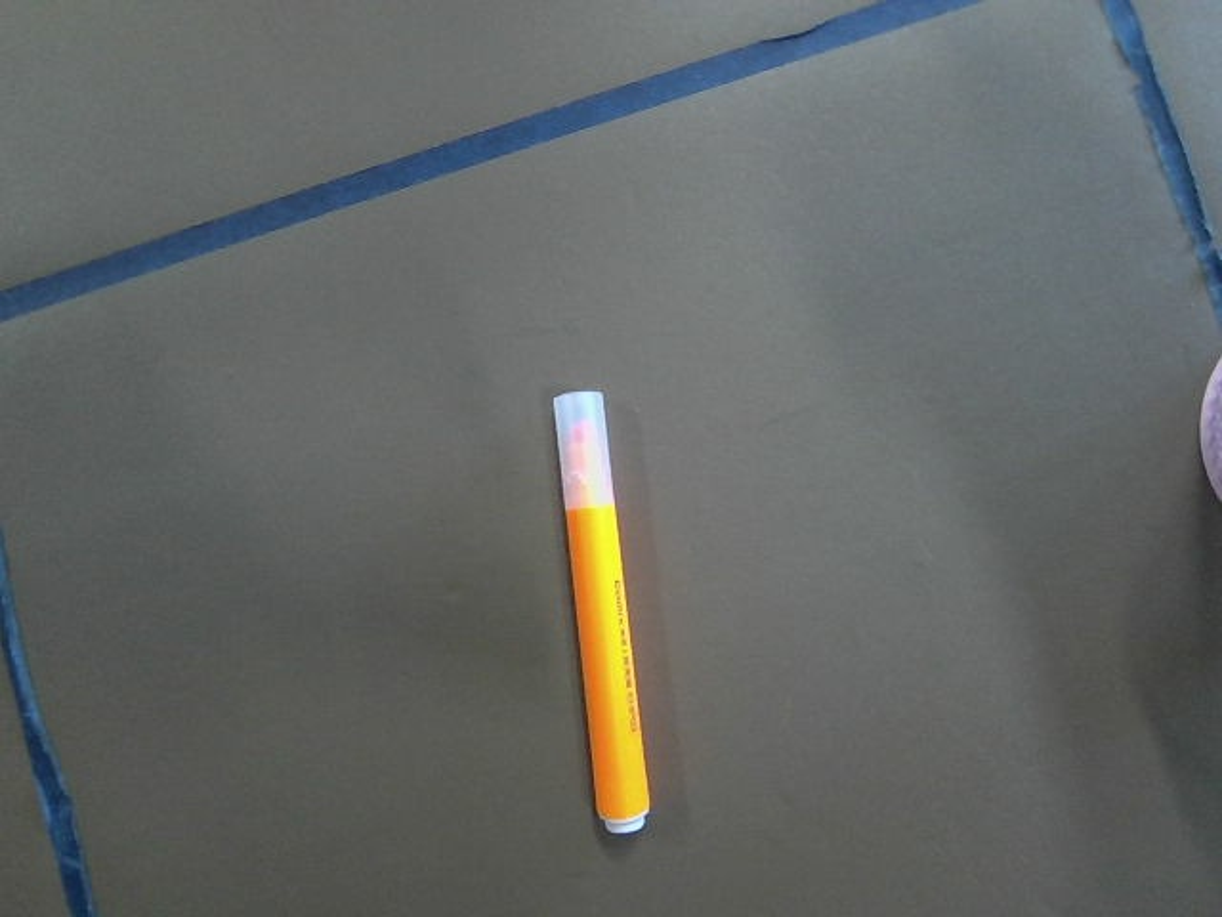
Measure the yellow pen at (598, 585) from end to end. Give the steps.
True size ≈ 13.6 cm
Opposite edges: (578, 391), (625, 832)
Apparent size = √((625 − 578)² + (832 − 391)²) = 443 px
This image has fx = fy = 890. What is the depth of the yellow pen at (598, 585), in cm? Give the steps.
Distance = focal length × true size ÷ apparent size = 890 × 13.6 ÷ 443 = 27.3 cm
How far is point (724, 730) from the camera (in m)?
0.276
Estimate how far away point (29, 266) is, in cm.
29.6
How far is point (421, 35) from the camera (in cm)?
29.5
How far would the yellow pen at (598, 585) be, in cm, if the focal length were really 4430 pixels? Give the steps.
Distance = focal length × true size ÷ apparent size = 4430 × 13.6 ÷ 443 = 136.0 cm
